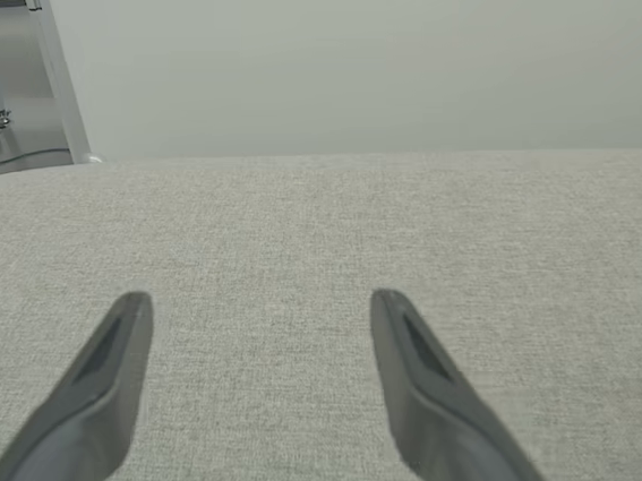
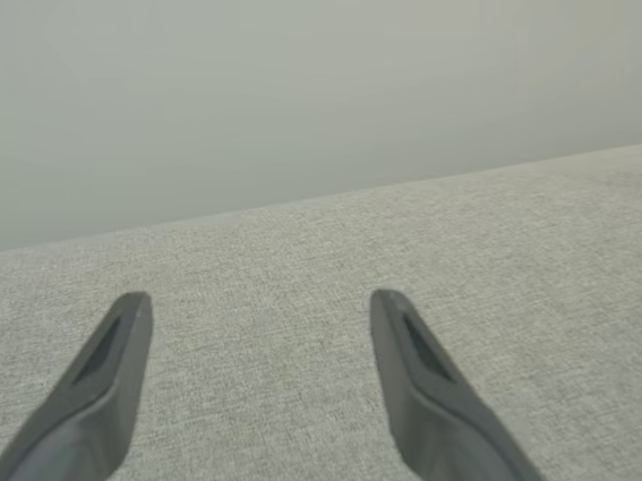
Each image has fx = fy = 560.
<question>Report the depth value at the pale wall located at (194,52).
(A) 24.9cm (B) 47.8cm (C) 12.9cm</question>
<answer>B</answer>
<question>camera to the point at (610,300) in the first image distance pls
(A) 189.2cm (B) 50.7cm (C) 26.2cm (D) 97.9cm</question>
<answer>C</answer>
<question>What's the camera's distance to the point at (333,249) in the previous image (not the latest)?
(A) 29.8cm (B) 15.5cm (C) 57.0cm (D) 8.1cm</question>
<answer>A</answer>
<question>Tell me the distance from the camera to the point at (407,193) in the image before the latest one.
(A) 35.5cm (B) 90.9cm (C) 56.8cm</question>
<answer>A</answer>
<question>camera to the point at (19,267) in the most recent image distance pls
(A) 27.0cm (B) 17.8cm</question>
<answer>A</answer>
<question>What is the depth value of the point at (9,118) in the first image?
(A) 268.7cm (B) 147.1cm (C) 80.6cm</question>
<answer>B</answer>
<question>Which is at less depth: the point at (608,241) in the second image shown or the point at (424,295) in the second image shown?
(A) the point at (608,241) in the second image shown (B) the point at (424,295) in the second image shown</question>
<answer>B</answer>
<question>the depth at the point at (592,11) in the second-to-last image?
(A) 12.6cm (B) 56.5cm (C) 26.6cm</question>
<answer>B</answer>
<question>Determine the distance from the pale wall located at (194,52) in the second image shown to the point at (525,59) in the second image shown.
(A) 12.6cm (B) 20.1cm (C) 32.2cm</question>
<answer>C</answer>
